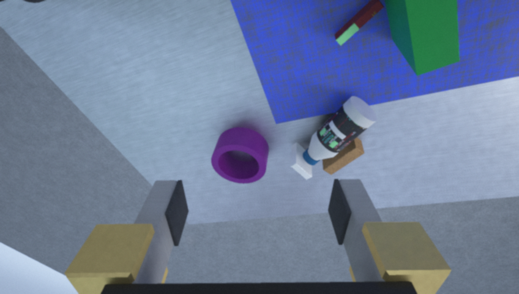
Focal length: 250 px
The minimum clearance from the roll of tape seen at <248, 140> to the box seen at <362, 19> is 20.5 cm.
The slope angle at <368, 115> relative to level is 89 deg.
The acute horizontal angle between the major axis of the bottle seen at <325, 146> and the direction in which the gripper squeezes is 60 deg.
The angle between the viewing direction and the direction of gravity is 43 deg.
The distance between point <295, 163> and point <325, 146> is 5.9 cm.
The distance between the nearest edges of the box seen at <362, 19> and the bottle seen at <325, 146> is 8.1 cm.
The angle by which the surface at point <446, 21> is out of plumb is 90 deg.
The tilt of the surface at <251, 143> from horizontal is 90 deg.
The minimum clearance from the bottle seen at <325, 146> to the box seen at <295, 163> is 0.3 cm.
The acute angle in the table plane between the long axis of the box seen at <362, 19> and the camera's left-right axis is 50 deg.
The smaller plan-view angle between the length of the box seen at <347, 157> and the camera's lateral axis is 55 deg.
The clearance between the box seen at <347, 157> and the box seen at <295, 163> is 2.1 cm.
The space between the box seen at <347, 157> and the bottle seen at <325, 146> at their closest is 1.2 cm.
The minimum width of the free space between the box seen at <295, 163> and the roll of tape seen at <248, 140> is 4.4 cm.
